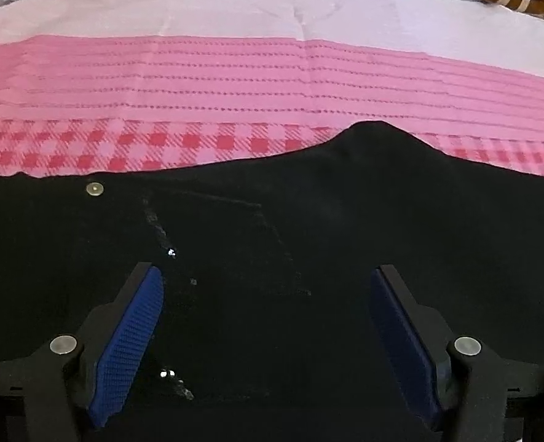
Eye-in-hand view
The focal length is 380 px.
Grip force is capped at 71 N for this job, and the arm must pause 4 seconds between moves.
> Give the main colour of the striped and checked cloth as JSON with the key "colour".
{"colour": "pink"}
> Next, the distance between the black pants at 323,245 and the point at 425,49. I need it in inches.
12.2 inches
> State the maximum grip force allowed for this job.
The maximum grip force allowed is 71 N.
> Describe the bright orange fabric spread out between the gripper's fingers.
The fabric between the gripper's fingers is black, not orange.
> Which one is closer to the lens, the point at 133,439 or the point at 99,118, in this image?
the point at 133,439
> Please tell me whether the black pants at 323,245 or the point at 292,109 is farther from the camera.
the point at 292,109
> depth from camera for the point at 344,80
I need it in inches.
13.1 inches
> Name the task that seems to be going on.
Handling or folding a garment
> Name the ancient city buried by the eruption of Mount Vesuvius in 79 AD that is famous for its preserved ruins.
Pompeii
